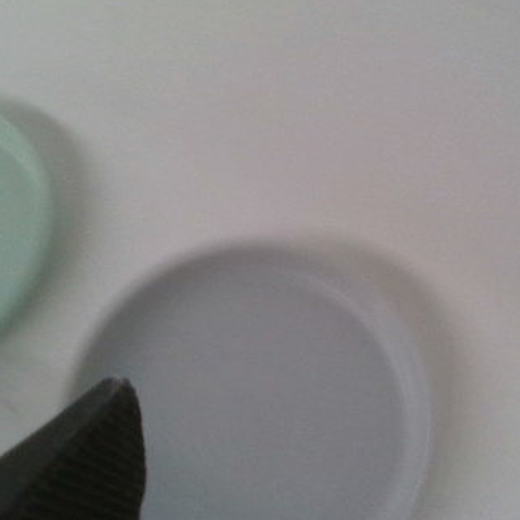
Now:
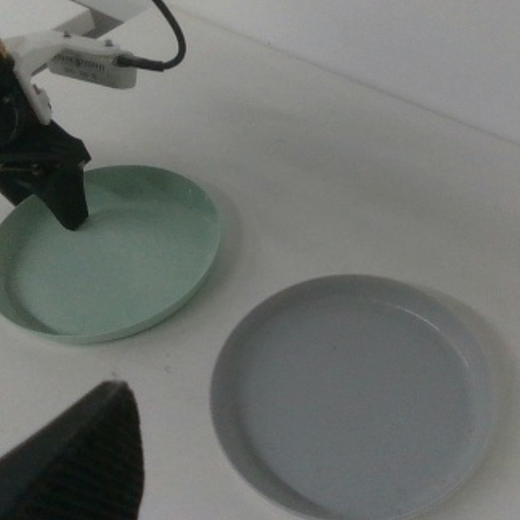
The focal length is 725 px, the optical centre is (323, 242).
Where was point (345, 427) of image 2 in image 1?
[244, 465]
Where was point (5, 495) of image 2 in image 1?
on the gripper
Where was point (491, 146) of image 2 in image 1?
[412, 17]
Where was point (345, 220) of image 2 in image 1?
[228, 156]
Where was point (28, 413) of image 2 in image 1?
out of view
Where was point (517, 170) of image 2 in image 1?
[447, 50]
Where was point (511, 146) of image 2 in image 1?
[437, 14]
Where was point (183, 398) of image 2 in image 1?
hidden
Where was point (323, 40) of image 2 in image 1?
out of view
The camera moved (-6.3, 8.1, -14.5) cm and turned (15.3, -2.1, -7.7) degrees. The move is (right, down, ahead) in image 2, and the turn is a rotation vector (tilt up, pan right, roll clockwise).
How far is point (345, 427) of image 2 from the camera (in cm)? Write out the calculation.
Match in image 1: (244, 465)
Lens distortion: small
With the camera's turn undone = (244, 465) rotated by (-15.3, 2.1, 7.7) degrees = (216, 687)
Parallax in y = 687 − 427 = 260 px
Pixels from centre = 687 − 242 = 445 px
Depth = (focal length × move down − pixels from centre × move ahead) ÷ parallax = (725 × 8.1 − 445 × (-14.5)) ÷ 260 = (5872.5 − (-6452.5)) ÷ 260 = 12325 ÷ 260 = 47.4 cm
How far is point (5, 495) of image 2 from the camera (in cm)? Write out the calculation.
Match in image 1: it moves with the camera, so can't triangulate
Estimated depth ≈ 8.1 cm
